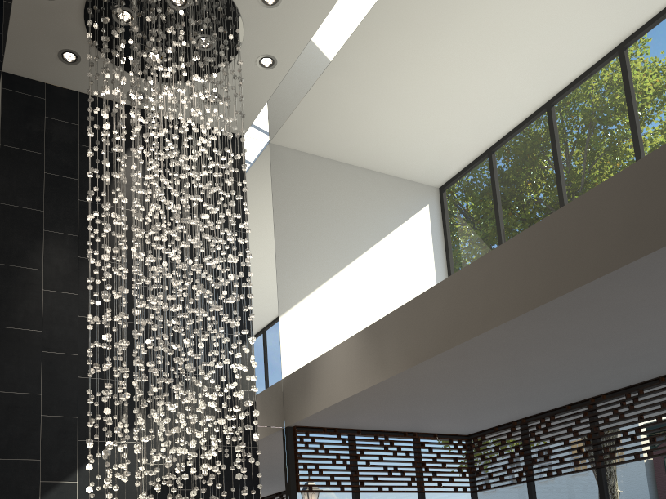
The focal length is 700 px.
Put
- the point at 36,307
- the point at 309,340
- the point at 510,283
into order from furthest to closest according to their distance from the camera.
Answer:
the point at 309,340
the point at 36,307
the point at 510,283

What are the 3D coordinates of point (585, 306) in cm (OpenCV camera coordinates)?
(149, 33, 424)

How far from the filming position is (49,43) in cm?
665

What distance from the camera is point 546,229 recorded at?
428 cm

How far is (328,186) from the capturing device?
832 centimetres

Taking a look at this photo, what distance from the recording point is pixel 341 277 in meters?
7.89

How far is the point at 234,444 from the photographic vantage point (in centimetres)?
642

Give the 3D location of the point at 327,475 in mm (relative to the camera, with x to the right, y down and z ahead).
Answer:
(-51, 2171, 6638)

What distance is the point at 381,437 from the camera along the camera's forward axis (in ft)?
23.6

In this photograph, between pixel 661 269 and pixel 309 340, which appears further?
pixel 309 340

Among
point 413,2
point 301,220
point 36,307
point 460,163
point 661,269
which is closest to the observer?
point 661,269

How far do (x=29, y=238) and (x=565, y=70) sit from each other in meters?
5.23

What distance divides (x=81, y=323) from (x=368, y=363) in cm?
257

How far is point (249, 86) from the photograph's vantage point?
7.33 meters

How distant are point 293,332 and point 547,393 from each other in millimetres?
2588

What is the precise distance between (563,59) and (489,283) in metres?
3.53

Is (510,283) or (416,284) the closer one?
(510,283)

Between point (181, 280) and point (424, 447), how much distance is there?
314 cm

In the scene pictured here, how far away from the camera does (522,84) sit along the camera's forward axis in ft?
25.0

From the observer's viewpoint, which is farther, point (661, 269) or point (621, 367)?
point (621, 367)

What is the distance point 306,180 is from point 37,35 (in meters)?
2.92

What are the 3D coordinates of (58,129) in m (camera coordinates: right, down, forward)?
(-2.51, -1.06, 6.92)

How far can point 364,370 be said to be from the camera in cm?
568
